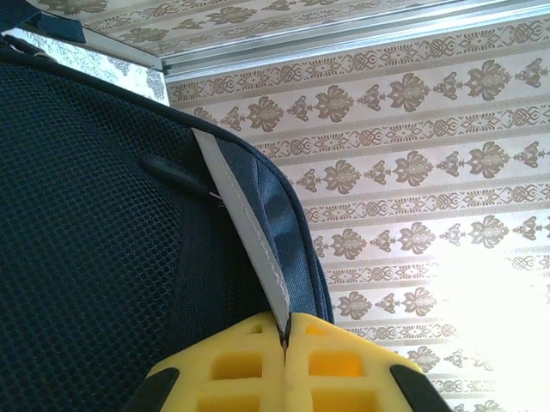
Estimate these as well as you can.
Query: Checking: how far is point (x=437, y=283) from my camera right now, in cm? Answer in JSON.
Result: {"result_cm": 69.1}
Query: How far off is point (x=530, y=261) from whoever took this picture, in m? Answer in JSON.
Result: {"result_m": 0.654}
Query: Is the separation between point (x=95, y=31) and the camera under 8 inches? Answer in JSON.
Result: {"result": false}
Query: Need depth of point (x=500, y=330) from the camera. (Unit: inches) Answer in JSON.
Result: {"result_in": 27.4}
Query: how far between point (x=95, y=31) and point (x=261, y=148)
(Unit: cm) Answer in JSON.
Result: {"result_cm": 33.6}
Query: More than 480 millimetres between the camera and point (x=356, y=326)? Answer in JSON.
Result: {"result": true}
